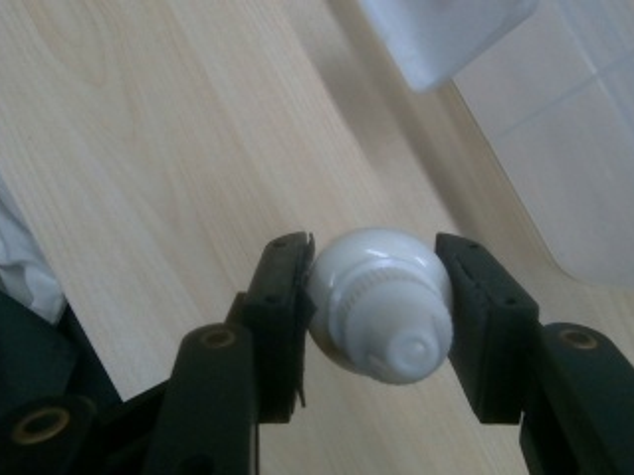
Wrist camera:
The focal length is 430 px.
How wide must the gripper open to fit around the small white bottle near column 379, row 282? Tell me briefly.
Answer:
Around 2.5 centimeters, I'd say.
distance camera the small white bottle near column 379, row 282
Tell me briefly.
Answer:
Depth: 7.8 centimeters.
